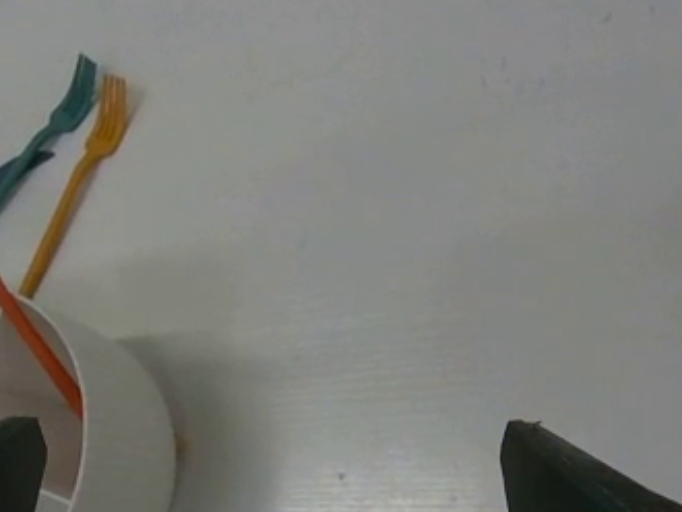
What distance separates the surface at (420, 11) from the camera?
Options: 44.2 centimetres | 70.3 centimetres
44.2 centimetres
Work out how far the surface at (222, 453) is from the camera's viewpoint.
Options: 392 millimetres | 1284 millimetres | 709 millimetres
392 millimetres
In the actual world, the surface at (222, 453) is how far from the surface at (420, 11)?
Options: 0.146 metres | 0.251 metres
0.251 metres
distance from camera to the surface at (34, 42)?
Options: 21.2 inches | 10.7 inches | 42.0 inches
21.2 inches
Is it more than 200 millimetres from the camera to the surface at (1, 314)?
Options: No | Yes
Yes
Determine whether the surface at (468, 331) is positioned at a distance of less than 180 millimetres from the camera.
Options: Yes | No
No
